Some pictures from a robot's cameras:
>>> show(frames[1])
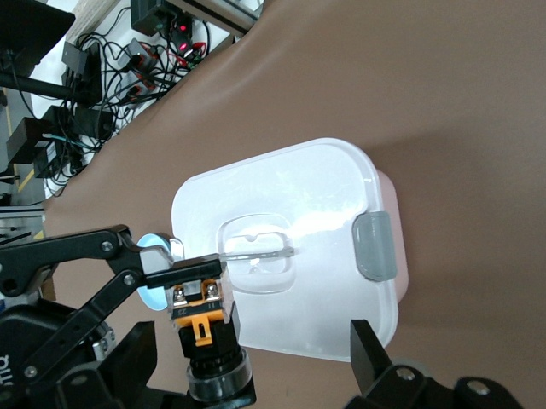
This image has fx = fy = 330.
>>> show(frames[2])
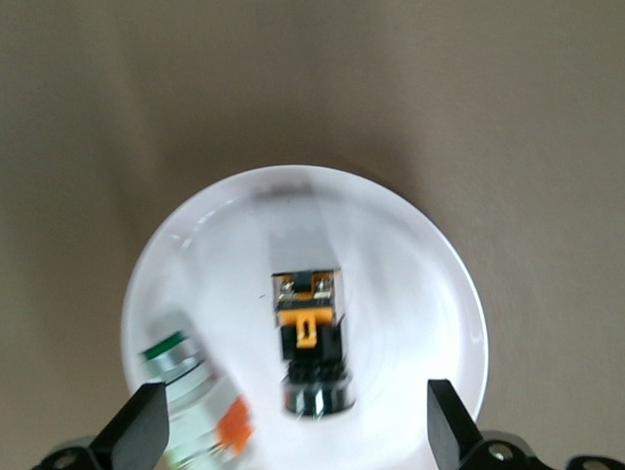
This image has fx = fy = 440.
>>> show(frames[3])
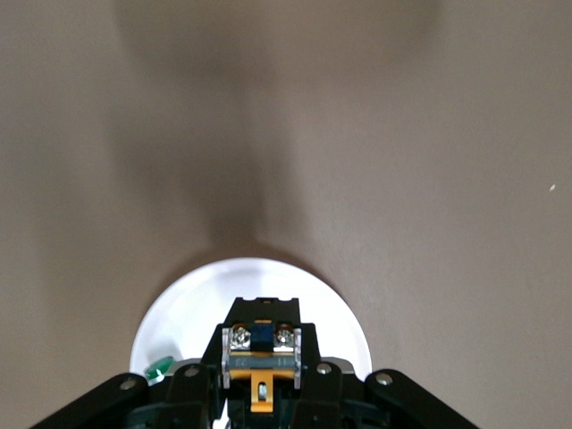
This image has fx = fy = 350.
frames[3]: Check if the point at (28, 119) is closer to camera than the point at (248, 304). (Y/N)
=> N.
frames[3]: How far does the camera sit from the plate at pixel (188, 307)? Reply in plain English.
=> The photo places the plate at pixel (188, 307) at a depth of 26.9 centimetres.
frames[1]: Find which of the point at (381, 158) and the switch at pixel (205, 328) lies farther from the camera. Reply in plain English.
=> Of the point at (381, 158) and the switch at pixel (205, 328), the one sitting further away is the point at (381, 158).
